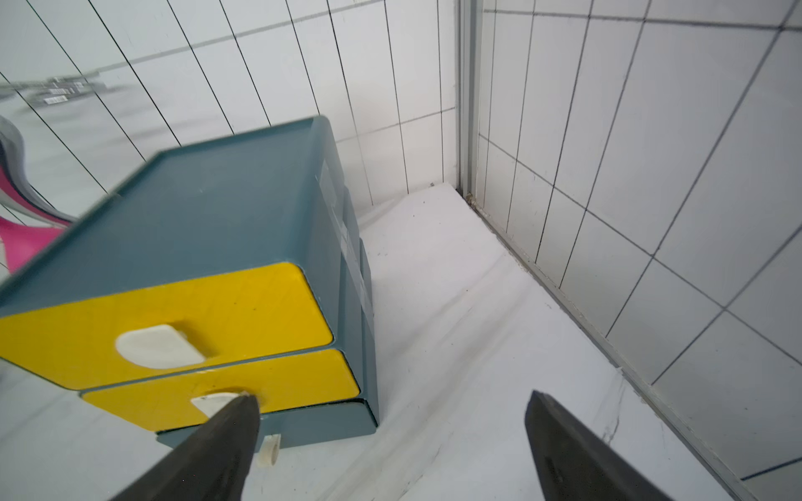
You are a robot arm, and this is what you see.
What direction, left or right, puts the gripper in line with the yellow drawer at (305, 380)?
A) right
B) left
B)
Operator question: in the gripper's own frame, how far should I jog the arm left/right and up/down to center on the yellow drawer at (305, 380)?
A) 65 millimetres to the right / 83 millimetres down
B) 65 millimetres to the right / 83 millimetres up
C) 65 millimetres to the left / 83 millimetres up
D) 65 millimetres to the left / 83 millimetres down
D)
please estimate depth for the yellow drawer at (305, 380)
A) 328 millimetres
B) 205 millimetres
B)
